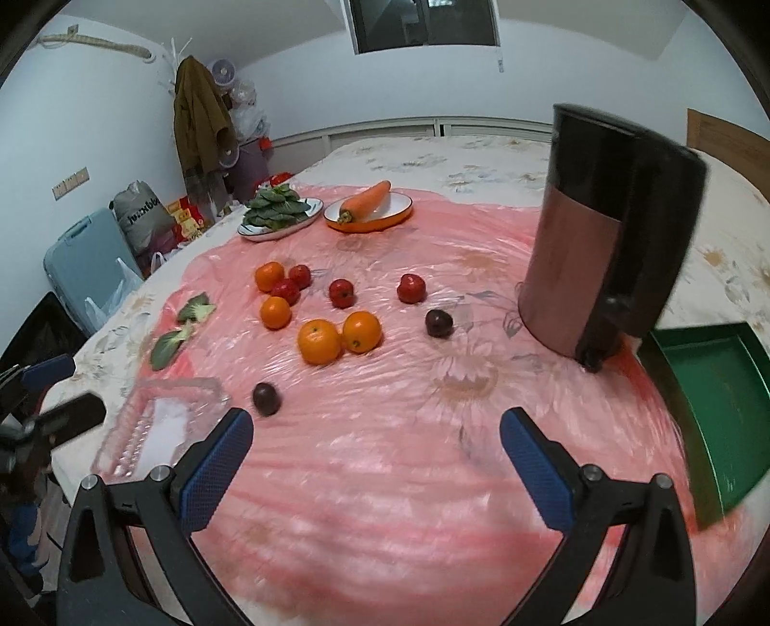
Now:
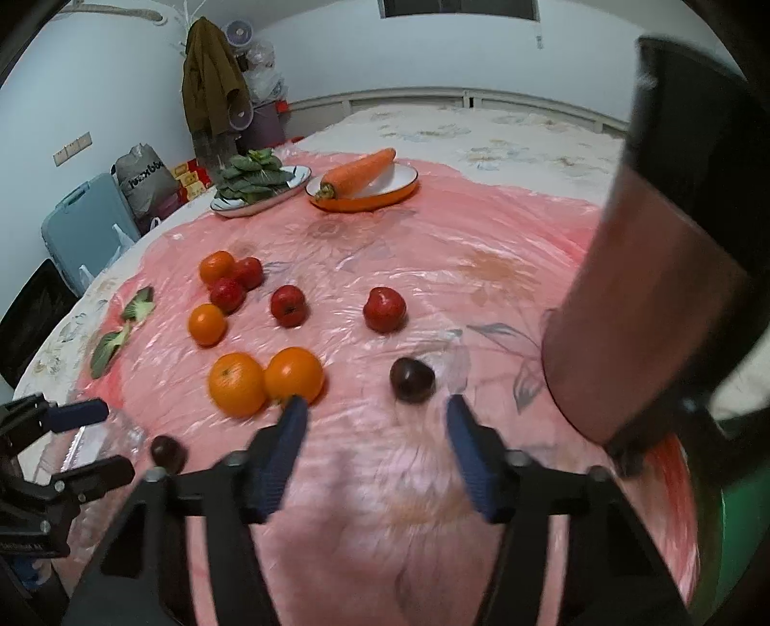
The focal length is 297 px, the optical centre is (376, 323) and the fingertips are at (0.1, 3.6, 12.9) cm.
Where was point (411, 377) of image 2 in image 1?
[439, 319]
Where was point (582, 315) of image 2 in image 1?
[539, 276]
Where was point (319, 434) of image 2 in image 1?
[386, 360]
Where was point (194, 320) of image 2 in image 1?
[265, 310]
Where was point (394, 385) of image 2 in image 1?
[429, 327]
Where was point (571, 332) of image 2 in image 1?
[534, 288]
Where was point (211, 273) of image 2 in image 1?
[269, 277]
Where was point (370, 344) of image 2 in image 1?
[406, 309]
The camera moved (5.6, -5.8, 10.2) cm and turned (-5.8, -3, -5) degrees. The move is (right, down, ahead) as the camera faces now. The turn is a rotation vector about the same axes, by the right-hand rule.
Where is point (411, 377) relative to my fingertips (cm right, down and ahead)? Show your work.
Same point in image 1: (439, 319)
Lens distortion: small
Without the rotation = (439, 319) rotated by (5.8, 3, 5) degrees = (457, 295)
Disparity in y = 295 - 377 = -82 px
Pixels from centre = 295 - 323 = -28 px
Depth = (focal length * move down - pixels from centre * move ahead) / disparity = (297 * (-5.8) - (-28) * 10.2) / (-82) = (-1722.6 - (-285.6)) / (-82) = -1437 / (-82) = 17.5 cm
Right of the camera = (x - centre x) * depth / focal length = (411 - 376) * 17.5 / 297 = 2.1 cm
Down from the camera = (y - centre y) * depth / focal length = (377 - 323) * 17.5 / 297 = 3.2 cm
From the fingertips = (right, down, depth) - fingertips = (2.1, 3.2, 17.5) - (0.1, 3.6, 12.9) = (2.0, -0.4, 4.6) cm
Between the fingers? no
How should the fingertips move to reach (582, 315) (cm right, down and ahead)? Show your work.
Same point in image 1: (539, 276)
Lens distortion: too large to triangulate
Depth: about 15.0 cm
Right of the camera: about 12.6 cm
Down from the camera: about -0.5 cm
From the fingertips = (right, down, depth) - fingertips = (12.6, -0.5, 15.0) - (0.1, 3.6, 12.9) = (12.5, -4.1, 2.1) cm
Between the fingers? no
